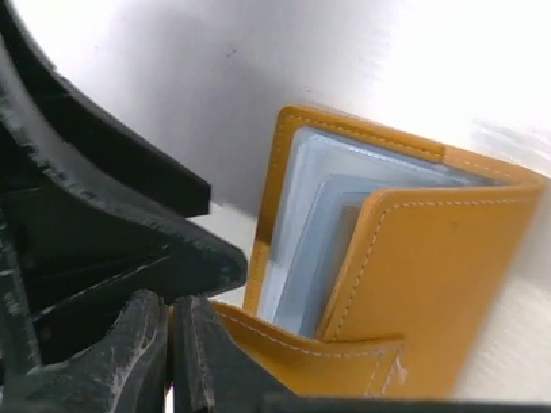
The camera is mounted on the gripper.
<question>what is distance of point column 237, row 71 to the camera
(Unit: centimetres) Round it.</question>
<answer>23 centimetres, roughly.</answer>
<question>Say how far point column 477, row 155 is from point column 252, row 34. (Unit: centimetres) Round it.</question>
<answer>Straight line: 9 centimetres.</answer>
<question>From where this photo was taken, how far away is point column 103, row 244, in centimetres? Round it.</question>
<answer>Somewhere near 17 centimetres.</answer>
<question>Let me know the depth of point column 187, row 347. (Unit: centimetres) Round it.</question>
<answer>11 centimetres, roughly.</answer>
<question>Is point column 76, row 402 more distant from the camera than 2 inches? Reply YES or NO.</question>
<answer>YES</answer>
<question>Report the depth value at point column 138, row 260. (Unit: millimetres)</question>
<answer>About 179 millimetres.</answer>
